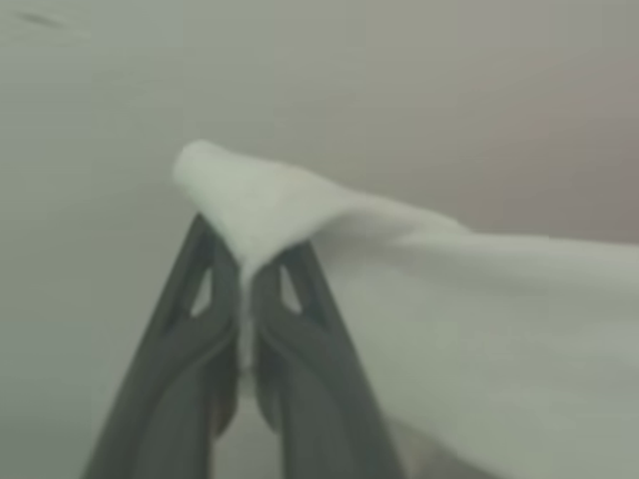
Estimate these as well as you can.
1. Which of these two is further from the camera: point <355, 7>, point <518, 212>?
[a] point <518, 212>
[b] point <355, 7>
a
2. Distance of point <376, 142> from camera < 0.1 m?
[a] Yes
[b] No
b
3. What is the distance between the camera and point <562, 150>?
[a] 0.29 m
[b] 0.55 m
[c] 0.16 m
a
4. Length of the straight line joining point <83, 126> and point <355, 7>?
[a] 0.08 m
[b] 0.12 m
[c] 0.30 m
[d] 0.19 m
b
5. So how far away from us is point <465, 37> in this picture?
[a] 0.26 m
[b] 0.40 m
a
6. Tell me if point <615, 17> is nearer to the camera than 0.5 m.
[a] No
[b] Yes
b
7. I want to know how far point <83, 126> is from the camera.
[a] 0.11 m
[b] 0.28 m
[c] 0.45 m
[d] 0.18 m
b
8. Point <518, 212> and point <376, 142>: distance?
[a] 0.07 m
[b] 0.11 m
a
